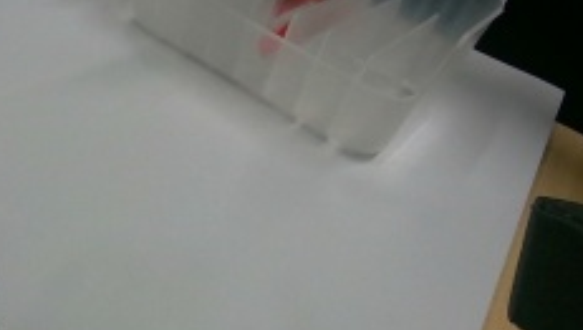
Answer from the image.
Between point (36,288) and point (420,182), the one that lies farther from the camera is point (420,182).
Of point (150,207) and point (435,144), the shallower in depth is point (150,207).
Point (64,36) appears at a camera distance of 0.364 m.
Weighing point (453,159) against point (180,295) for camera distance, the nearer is point (180,295).
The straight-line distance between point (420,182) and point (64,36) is 0.257 m.
